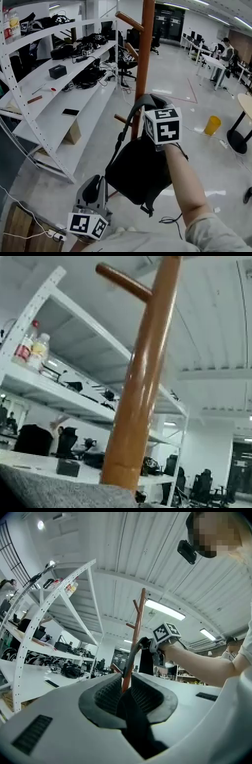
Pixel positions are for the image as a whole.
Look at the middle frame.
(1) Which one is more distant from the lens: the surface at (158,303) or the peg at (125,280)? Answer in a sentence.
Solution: Comparing how far the surface at (158,303) and the peg at (125,280) are from the camera, the farther is the peg at (125,280).
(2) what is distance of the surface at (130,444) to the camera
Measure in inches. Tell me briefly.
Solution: Measured from the camera, the surface at (130,444) is 4.3in away.
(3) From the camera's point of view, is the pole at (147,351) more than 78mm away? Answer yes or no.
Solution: yes
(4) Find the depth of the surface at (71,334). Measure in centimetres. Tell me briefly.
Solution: The surface at (71,334) sits 100.7cm from the camera.
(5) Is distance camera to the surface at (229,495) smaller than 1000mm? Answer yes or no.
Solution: no
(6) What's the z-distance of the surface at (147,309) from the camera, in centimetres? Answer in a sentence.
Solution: Looking through the camera, the surface at (147,309) is about 16.6cm away.
